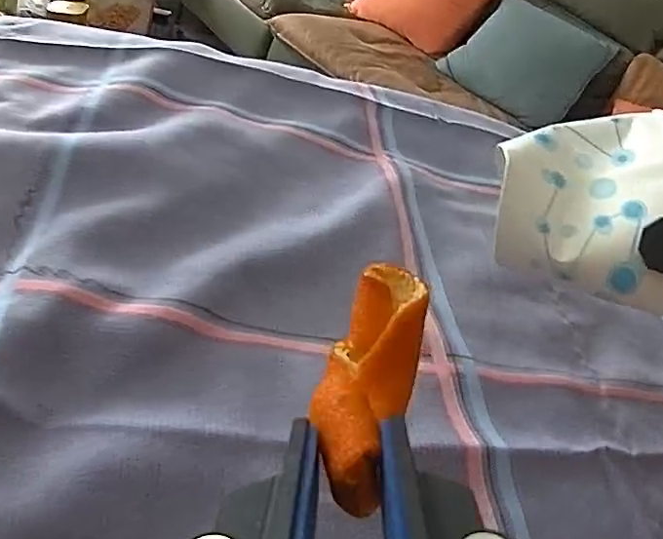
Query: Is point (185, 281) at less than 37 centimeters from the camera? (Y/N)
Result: Y
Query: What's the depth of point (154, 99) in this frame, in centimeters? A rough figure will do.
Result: 26 centimeters
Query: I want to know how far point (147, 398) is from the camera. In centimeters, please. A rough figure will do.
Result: 16 centimeters
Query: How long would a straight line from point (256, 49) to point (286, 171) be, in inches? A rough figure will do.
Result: 60 inches
